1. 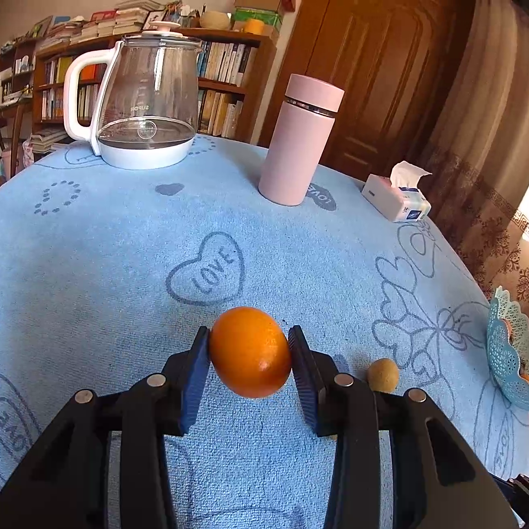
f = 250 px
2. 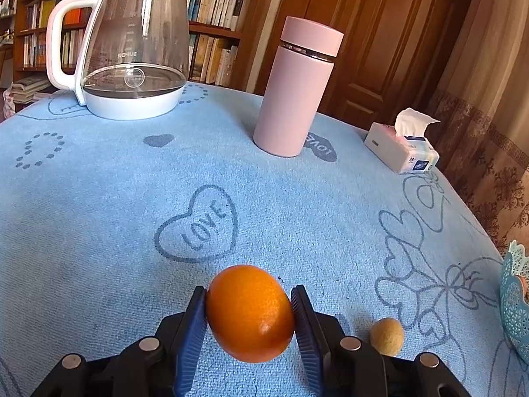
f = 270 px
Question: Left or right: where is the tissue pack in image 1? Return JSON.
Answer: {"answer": "right"}

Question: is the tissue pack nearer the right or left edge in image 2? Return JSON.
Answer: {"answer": "right"}

